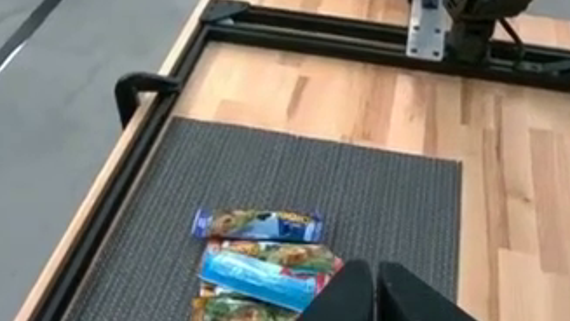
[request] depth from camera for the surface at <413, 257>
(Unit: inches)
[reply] 22.4 in
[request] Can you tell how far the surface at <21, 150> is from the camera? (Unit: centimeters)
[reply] 183.5 cm
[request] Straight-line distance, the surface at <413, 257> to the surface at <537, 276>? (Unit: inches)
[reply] 5.0 in
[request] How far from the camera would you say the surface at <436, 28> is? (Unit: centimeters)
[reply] 81.5 cm
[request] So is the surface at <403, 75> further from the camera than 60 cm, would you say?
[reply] yes
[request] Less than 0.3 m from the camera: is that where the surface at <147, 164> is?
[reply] no
